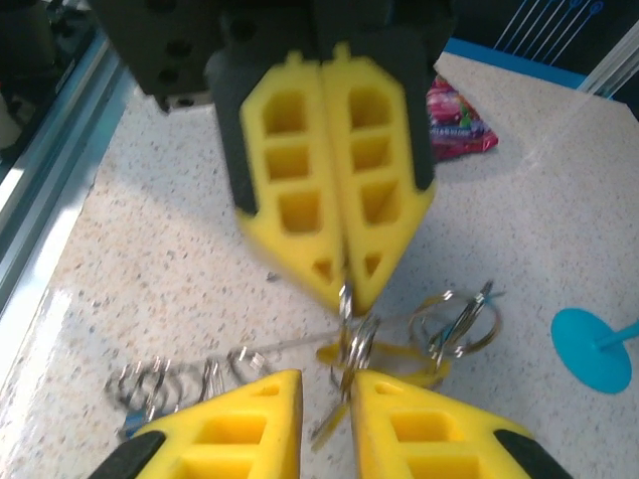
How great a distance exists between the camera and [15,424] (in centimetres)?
20.3

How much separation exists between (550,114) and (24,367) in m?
0.65

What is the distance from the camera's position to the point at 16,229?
265 millimetres

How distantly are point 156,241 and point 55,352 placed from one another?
93 millimetres

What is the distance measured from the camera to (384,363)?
10.90 inches

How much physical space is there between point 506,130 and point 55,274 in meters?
0.50

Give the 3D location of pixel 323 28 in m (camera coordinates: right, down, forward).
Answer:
(0.001, -0.050, 0.093)

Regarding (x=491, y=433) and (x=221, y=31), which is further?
(x=221, y=31)

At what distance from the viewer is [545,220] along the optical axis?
1.367ft

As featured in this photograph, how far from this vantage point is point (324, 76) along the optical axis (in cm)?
9.4

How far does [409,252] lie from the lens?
341mm

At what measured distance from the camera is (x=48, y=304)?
0.24 meters

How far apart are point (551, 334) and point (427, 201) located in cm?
30.1

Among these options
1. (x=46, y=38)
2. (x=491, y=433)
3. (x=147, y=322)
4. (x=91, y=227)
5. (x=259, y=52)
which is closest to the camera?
(x=491, y=433)

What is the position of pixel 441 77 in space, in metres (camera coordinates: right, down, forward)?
(0.144, -0.191, 0.465)

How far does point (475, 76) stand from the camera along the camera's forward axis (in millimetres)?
557

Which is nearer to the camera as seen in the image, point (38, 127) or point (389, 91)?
point (389, 91)

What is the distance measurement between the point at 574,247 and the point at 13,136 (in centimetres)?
51.3

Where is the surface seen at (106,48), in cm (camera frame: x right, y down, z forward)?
(-21.3, -19.0, 39.1)

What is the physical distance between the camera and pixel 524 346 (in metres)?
0.32

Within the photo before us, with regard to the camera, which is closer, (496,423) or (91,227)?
(496,423)

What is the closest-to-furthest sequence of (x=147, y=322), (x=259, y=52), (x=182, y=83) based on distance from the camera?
(x=259, y=52) < (x=182, y=83) < (x=147, y=322)

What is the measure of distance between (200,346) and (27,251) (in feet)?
0.43
